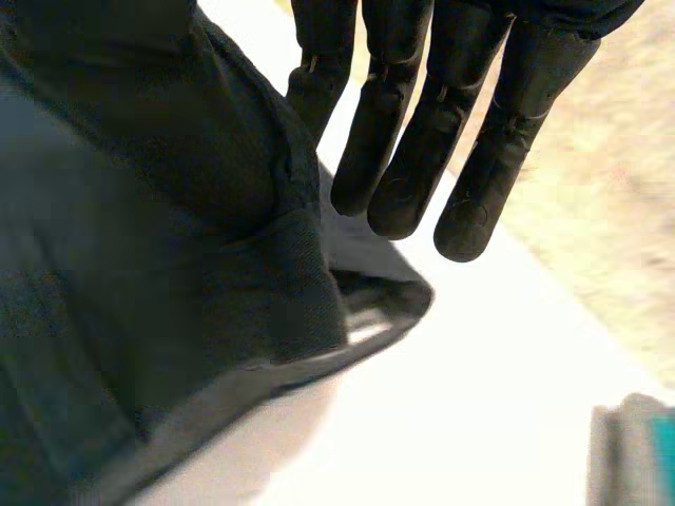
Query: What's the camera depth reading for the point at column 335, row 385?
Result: Approximately 22 centimeters.
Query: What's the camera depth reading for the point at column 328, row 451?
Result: Approximately 19 centimeters.
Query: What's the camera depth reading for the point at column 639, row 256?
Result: Approximately 53 centimeters.
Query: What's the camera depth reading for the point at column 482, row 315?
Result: Approximately 38 centimeters.
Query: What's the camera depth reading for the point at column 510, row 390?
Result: Approximately 32 centimeters.
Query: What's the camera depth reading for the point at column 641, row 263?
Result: Approximately 53 centimeters.
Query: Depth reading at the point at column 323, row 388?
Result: Approximately 22 centimeters.
